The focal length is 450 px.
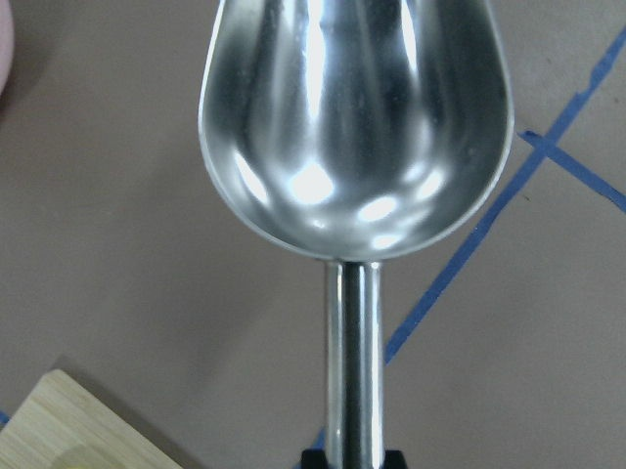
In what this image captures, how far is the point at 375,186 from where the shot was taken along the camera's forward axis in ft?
0.489

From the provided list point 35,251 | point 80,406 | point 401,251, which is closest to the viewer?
point 401,251

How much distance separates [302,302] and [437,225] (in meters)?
0.199

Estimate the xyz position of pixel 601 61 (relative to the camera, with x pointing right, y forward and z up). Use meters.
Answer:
(0.208, 0.327, 0.125)

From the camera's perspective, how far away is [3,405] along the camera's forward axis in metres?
0.331

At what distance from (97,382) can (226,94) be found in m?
0.270

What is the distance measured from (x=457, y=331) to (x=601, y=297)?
10.4 centimetres

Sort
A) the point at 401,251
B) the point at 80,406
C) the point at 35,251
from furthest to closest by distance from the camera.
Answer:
1. the point at 35,251
2. the point at 80,406
3. the point at 401,251

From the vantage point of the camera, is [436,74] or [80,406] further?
[80,406]

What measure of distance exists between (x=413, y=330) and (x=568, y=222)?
13.5 centimetres

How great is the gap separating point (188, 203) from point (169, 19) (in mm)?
141

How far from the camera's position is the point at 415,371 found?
0.320m

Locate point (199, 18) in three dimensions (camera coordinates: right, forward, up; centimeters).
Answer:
(-8.7, 34.0, 16.2)

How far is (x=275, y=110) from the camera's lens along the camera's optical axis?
0.152m

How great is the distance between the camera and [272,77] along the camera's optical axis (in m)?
0.152

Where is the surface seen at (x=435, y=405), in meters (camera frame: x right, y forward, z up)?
(0.086, 0.319, -0.121)

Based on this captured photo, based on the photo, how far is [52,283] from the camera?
1.096 feet

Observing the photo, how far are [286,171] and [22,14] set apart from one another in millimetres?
326

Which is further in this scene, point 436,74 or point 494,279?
point 494,279

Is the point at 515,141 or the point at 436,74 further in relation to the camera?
the point at 515,141

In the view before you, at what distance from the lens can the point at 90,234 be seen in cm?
33.5

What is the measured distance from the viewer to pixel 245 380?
0.325 metres

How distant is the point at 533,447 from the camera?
315 millimetres
